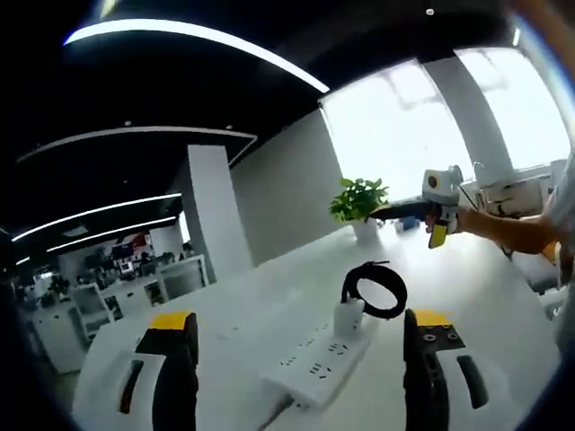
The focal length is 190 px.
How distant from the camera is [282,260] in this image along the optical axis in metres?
1.063

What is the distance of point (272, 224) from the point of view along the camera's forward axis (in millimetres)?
3254

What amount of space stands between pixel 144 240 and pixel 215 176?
9.932ft

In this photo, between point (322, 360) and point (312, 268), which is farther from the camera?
point (312, 268)

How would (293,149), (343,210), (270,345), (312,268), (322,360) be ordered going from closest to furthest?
1. (322,360)
2. (270,345)
3. (312,268)
4. (343,210)
5. (293,149)

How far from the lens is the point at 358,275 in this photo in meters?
0.229

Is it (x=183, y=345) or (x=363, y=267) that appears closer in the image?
(x=183, y=345)

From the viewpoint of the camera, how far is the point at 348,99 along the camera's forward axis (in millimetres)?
2100

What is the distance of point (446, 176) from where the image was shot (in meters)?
0.257

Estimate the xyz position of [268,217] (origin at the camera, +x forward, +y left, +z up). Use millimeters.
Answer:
(3294, 483, 137)

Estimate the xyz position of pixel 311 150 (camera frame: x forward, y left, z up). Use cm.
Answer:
(258.6, -22.2, 108.3)

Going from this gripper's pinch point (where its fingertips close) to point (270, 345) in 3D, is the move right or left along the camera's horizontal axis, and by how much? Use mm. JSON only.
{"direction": "left", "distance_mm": 43}

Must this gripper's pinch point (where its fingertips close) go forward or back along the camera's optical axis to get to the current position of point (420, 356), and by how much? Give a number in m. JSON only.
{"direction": "back", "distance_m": 0.073}

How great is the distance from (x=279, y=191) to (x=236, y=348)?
2.869m

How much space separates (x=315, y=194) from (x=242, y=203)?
1.663 m

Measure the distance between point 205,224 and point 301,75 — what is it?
2.367m

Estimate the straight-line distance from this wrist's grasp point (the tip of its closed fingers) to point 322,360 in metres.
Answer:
0.138

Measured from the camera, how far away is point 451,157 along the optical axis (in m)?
1.505

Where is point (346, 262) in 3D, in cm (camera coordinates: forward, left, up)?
(69.4, -19.1, -14.0)

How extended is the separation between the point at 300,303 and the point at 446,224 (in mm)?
374

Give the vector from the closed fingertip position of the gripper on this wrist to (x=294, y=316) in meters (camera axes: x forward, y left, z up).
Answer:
(0.266, 0.001, -0.152)

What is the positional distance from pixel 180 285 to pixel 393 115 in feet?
9.313

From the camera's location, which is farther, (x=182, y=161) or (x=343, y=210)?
(x=182, y=161)

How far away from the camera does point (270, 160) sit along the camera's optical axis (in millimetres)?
3058

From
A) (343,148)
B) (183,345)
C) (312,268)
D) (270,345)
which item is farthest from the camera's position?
(343,148)

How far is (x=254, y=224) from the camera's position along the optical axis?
3.528 metres

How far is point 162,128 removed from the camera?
185.4 cm
